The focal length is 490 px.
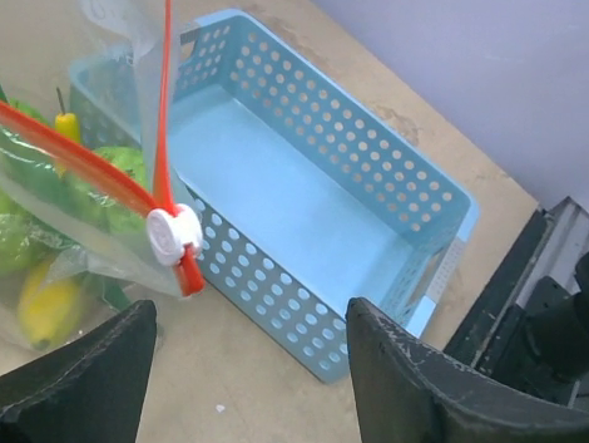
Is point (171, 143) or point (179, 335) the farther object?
point (171, 143)

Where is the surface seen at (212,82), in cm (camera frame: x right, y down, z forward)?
(-8.4, -14.3, 49.9)

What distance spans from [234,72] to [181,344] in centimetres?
28.8

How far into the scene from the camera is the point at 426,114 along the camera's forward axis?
2.216 ft

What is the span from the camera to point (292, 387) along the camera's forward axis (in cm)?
34.7

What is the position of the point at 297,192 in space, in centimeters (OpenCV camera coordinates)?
(0.3, -2.7, 46.7)

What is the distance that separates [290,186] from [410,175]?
0.112 metres

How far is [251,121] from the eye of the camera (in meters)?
0.500

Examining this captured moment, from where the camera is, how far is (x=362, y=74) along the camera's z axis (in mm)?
669

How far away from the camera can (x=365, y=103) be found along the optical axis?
24.56 inches

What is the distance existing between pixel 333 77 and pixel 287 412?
0.437 m

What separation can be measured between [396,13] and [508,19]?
155 mm

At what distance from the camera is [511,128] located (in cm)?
69.1

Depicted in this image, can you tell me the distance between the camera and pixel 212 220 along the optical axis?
31.5 cm

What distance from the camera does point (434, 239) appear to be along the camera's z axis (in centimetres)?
45.2

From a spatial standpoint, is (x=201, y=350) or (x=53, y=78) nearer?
(x=201, y=350)

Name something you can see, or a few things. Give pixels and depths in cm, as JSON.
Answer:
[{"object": "slider", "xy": [171, 234], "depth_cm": 13.4}]

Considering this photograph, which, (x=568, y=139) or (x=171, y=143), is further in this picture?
(x=568, y=139)
